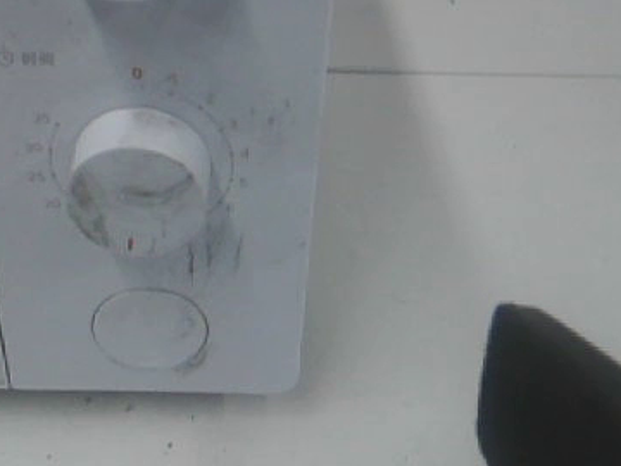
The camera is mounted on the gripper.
> In this picture, the small round recessed button at 144,327 is left of the gripper or right? Reply in plain English.
Left, judging by the image.
> What's the remaining forward stroke to the small round recessed button at 144,327? Reply in plain English.
About 12.3 centimeters.
